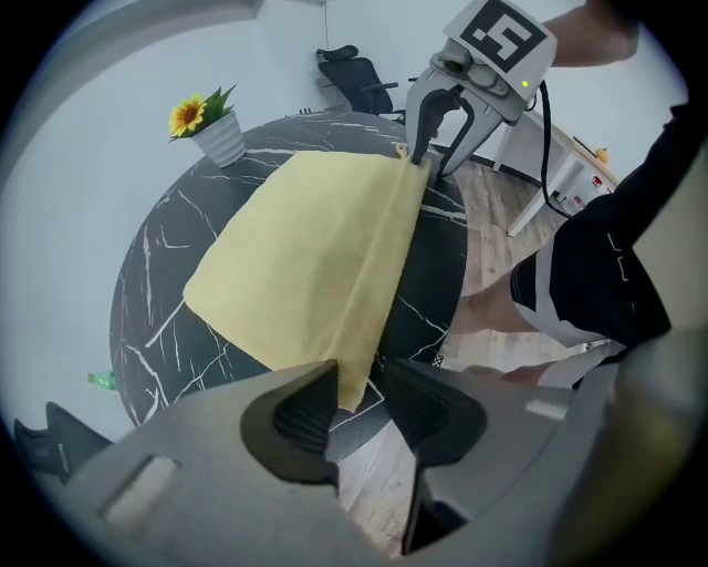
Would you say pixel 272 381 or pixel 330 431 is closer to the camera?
pixel 272 381

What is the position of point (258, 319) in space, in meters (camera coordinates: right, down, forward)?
(-0.084, 0.034, 0.128)

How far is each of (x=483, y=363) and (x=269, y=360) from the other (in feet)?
3.131

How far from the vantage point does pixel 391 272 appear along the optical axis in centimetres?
13.1

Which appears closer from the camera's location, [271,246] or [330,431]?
[330,431]

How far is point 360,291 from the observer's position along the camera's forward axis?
0.411 feet

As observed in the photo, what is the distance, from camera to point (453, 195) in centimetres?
16.4

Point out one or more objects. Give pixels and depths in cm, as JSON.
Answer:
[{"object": "narrow strip", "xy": [382, 254], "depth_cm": 13.3}]

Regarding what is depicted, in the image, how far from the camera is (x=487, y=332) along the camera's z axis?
2.351ft

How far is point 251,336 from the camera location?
0.123m

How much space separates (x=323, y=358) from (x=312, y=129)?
1.394 ft

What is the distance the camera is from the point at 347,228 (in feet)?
0.476

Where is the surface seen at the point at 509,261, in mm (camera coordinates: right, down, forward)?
(975, -113, 850)

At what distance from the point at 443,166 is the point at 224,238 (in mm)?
274

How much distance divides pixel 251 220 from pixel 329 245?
0.112m

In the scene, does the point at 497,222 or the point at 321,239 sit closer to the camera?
the point at 321,239

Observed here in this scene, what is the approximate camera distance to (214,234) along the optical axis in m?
0.178

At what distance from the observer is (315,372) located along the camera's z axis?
79mm
